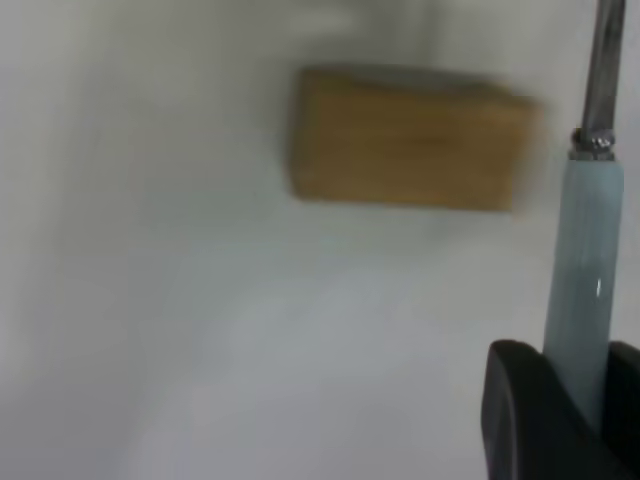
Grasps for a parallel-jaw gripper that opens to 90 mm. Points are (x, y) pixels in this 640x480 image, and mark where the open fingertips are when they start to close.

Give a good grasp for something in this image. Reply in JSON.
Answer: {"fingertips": [[390, 220], [423, 34]]}

